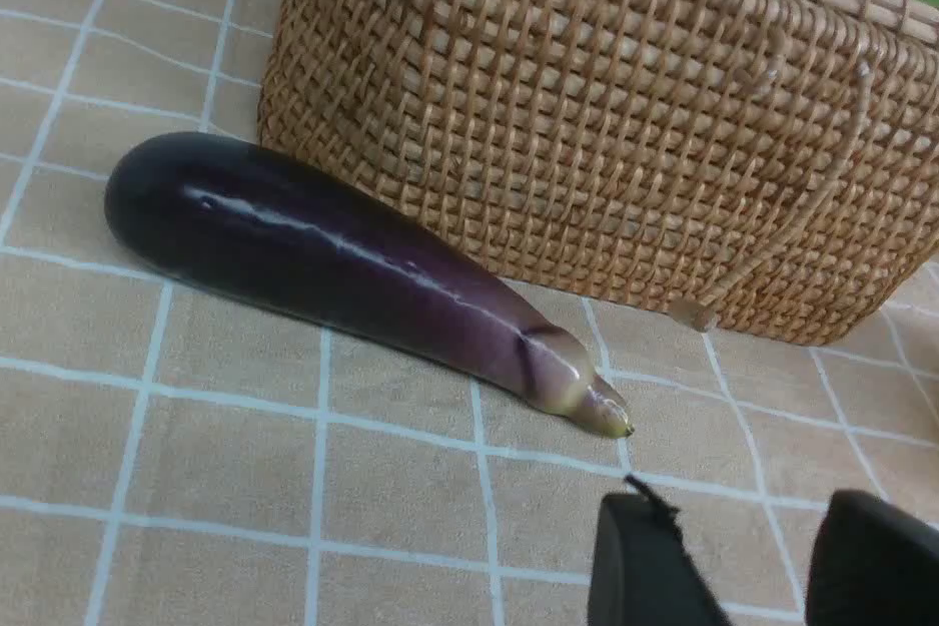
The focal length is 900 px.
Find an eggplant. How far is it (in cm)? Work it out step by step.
Pixel: (344, 267)
Opposite edges: (111, 174), (585, 348)
Size in pixels = sqrt((585 - 111)^2 + (348 - 174)^2) = 505 px
Actual size: about 14.7 cm
Depth = focal length * actual size / size in pixels = 900 * 14.7 / 505 = 26.2 cm
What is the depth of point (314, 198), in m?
0.25
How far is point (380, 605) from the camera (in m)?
0.22
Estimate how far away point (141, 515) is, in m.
0.22
